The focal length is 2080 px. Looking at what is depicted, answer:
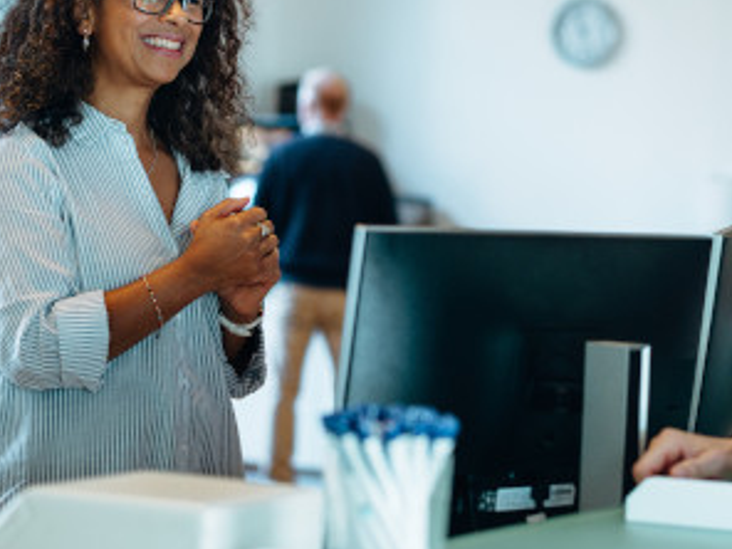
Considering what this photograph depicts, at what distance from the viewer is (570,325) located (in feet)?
8.35

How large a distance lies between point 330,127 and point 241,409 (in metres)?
1.26

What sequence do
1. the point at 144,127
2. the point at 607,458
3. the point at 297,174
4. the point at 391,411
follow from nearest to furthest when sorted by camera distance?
the point at 391,411
the point at 607,458
the point at 144,127
the point at 297,174

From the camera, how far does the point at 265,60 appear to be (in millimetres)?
9417

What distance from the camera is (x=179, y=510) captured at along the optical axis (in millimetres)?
1651

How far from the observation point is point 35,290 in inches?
103

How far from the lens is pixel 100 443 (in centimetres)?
272

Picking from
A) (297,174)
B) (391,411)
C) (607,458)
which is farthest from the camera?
(297,174)

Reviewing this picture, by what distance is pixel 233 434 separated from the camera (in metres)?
2.88

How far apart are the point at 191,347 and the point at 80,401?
0.17 m

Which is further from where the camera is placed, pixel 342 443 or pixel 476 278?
pixel 476 278

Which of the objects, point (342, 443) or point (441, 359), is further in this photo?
point (441, 359)

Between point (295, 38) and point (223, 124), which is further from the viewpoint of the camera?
point (295, 38)

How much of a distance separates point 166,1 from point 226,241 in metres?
0.37

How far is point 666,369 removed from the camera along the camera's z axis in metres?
2.57

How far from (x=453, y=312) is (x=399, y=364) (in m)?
0.09

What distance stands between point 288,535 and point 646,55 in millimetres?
7515

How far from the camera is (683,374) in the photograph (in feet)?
8.42

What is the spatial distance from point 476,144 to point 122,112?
665 cm

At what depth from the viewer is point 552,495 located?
2.59 m

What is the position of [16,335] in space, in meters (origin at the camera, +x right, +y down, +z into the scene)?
(-0.43, 0.07, 2.59)

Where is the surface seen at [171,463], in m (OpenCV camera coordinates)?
(-0.25, 0.25, 2.75)

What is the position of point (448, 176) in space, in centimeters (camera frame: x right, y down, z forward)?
(38, -45, 947)
